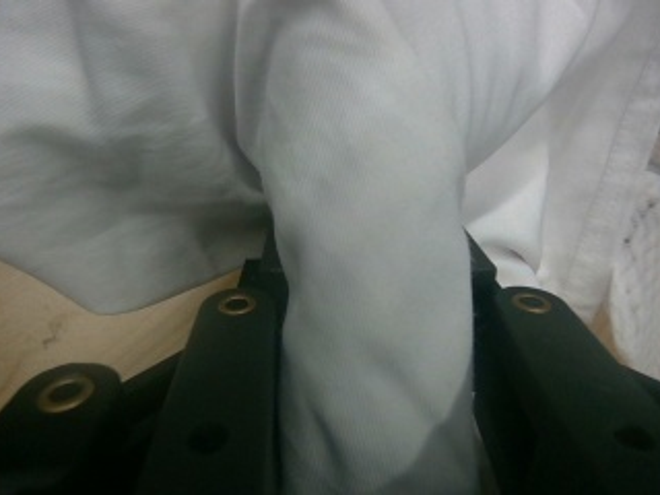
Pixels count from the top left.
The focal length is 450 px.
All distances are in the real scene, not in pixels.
Let me check the distance from the spot at 67,106 to the spot at 430,147. No need to be exact. 73 millimetres
I want to know how far the spot at 13,349 is from the camera. No need to be exact. 174 millimetres
depth of the spot at 256,339
No need to be exact. 68 millimetres
Tell me the distance from the viewpoint to the spot at 67,106. No need to be exact. 90 millimetres
How far back from the lens is the spot at 174,394? No need to be exact. 57 millimetres
Need depth of the spot at 430,147 from the camera. No need to be exact. 69 millimetres
Can you tell how far the spot at 27,110 is from the camera? No need to be exact. 88 millimetres
Camera-to-spot at 452,163 range? No need to be exact. 72 millimetres
